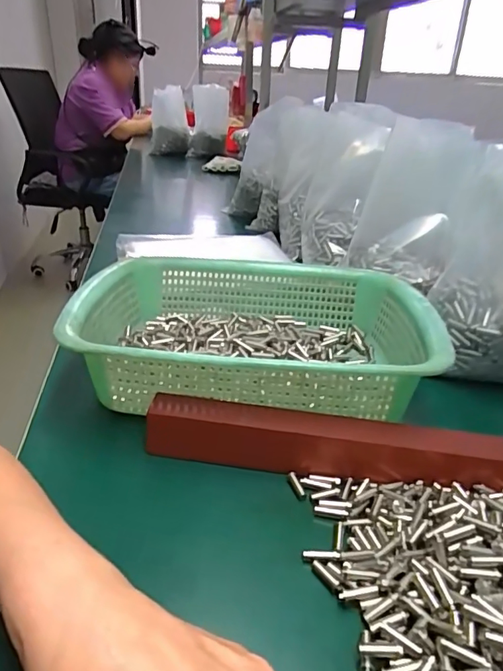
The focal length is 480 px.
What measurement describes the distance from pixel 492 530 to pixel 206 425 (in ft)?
0.603

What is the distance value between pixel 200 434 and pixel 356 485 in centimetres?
11.3

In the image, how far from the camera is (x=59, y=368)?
1.247 ft

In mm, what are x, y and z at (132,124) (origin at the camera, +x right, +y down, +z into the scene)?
(-562, -992, 2267)

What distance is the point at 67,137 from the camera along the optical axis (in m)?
2.201

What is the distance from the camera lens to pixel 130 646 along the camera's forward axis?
0.159m

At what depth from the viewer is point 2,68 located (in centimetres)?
205.7

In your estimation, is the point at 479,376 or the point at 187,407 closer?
the point at 187,407

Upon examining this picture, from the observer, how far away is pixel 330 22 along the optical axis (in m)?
1.475

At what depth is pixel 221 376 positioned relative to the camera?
0.343 metres

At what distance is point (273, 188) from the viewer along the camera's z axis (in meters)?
0.870

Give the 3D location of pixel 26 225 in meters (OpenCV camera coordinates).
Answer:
(-1.161, -0.569, 2.487)

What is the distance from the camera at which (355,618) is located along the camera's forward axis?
25.1cm

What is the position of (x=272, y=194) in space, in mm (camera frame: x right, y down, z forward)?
(38, -257, 877)

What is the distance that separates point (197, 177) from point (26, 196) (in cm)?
130.8

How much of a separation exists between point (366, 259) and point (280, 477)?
298mm

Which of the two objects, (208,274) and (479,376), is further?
(208,274)

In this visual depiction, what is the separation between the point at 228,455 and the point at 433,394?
0.857 ft

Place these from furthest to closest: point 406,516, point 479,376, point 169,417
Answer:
point 479,376, point 169,417, point 406,516

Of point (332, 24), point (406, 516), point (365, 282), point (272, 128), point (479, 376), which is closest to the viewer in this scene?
point (406, 516)

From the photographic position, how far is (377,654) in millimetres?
227

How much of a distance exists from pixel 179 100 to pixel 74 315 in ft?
4.889

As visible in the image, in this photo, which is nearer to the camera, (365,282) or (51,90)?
(365,282)
